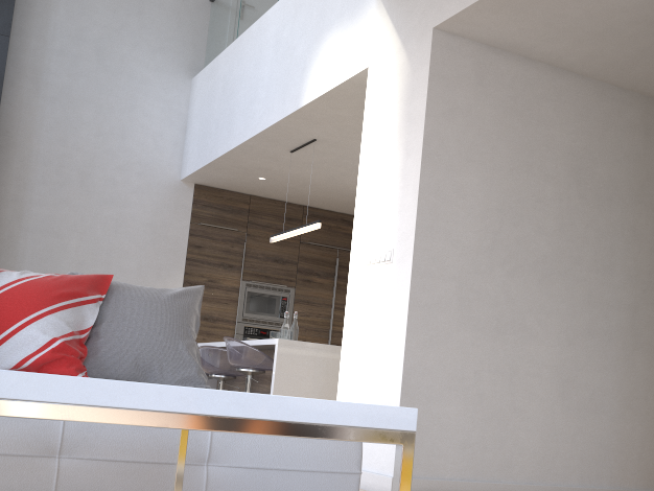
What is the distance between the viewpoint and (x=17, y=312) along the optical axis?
3.10 m

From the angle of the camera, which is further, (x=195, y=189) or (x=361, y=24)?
(x=195, y=189)

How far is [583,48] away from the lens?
5.10 m

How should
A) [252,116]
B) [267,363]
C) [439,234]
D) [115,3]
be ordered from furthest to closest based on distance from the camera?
1. [115,3]
2. [252,116]
3. [267,363]
4. [439,234]

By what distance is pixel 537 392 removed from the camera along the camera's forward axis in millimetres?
5098

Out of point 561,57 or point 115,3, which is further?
point 115,3

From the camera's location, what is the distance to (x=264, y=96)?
742 cm

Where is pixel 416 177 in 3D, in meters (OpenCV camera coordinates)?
(0.48, -0.36, 4.96)

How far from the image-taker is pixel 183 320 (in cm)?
344

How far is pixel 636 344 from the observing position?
17.9ft

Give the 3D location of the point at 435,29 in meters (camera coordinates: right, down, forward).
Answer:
(0.59, -1.17, 5.06)

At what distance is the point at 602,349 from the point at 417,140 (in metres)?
1.66

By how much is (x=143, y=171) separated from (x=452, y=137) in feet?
16.0

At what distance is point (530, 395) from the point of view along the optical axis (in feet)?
16.6

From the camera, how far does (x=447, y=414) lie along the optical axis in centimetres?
483

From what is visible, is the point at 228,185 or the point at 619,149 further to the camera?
the point at 228,185

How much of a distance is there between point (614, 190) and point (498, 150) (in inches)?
33.9

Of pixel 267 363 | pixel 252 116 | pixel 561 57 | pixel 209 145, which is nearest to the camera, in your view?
pixel 561 57

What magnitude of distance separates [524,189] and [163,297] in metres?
2.51

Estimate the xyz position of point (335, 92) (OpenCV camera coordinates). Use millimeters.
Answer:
(63, -1020, 6269)

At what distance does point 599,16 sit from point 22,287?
123 inches

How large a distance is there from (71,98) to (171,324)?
6.16m

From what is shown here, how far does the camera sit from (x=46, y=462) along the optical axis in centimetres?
247
